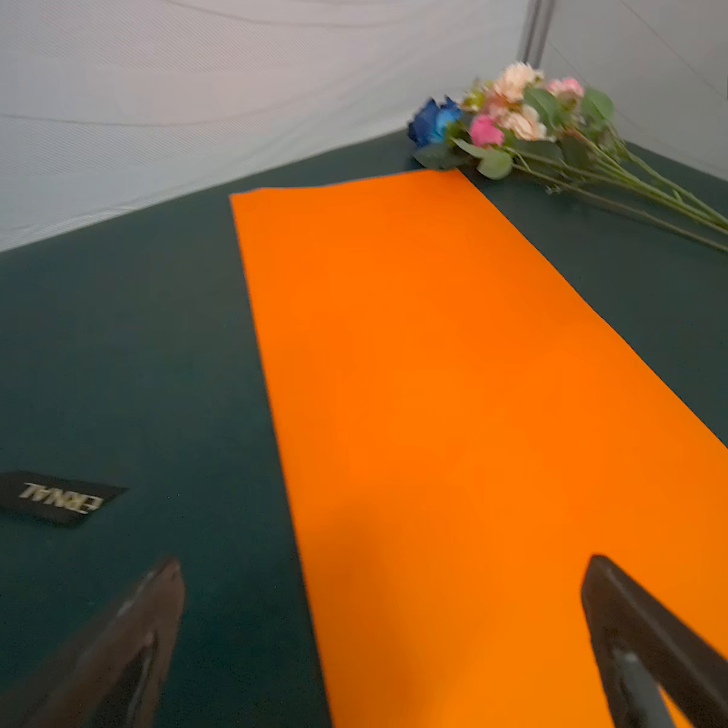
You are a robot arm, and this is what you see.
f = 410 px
Would you say the orange paper sheet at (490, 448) is left or right of the gripper?
right
What's the forward offset of the orange paper sheet from the fingertips along the tool axis, in cm? Leave out the unit.
15.4
